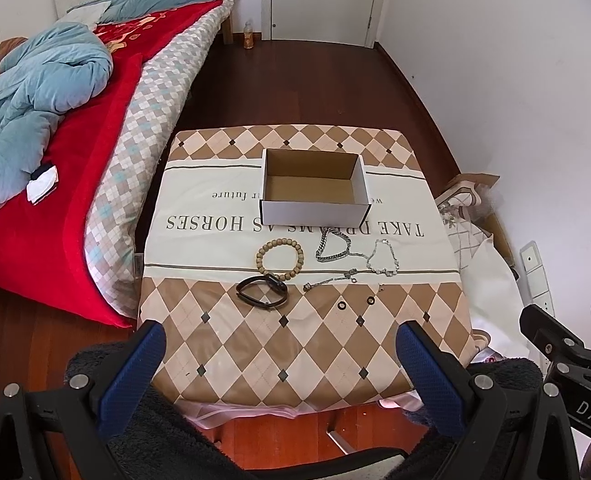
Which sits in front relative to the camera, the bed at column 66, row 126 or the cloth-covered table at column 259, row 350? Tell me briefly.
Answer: The cloth-covered table, by the look of it.
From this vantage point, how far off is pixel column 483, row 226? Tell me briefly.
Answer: 908 millimetres, roughly.
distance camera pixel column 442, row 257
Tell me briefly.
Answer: Roughly 488 millimetres from the viewpoint.
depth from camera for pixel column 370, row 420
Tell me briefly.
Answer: Looks like 711 millimetres.
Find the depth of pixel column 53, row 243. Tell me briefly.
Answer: Depth: 392 millimetres.
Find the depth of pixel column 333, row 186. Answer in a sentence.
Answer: It's 544 millimetres away.
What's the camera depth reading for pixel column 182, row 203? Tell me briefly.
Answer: Close to 501 millimetres.
